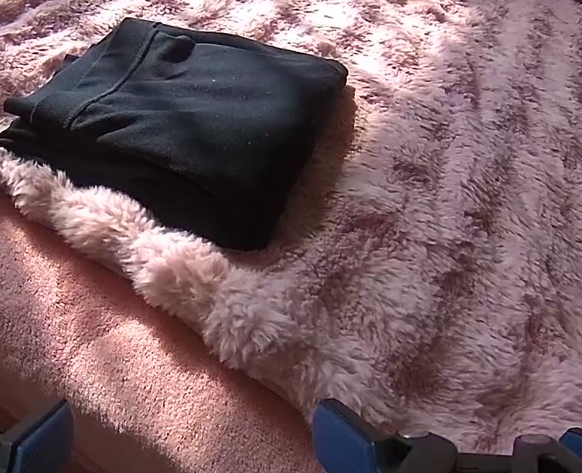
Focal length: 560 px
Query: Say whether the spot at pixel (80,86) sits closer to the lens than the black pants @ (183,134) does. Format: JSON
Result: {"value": false}
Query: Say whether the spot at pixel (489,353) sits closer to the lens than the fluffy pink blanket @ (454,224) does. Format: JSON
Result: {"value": true}
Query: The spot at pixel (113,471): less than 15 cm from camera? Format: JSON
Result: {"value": false}
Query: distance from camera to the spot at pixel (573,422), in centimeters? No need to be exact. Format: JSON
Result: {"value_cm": 29}
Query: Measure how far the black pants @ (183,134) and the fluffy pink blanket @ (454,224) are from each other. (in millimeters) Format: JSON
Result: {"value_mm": 197}
